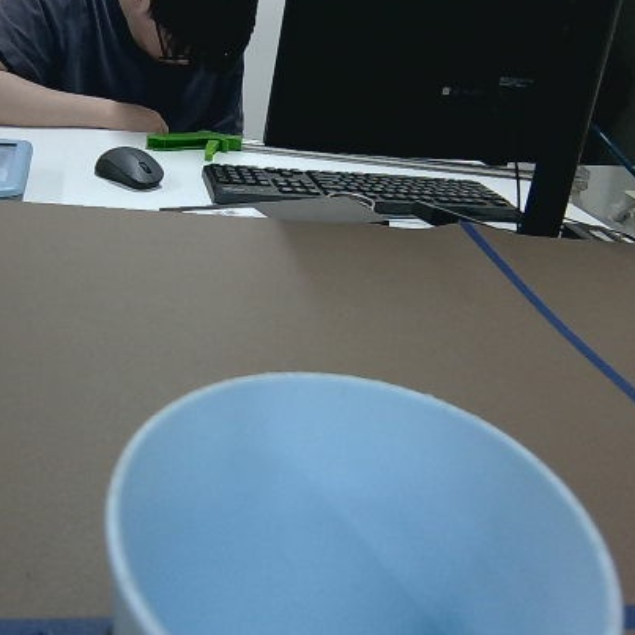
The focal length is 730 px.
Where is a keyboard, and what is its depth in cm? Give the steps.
Pixel: (476, 200)
Edge pixels: (207, 185), (512, 206)
Apparent size = sqrt((512 - 207)^2 + (206 - 185)^2) = 306 px
Real size: about 43.0 cm
Depth = focal length * real size / apparent size = 730 * 43.0 / 306 = 102.6 cm
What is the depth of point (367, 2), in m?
0.658
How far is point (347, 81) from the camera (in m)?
0.689
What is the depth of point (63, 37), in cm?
122.2
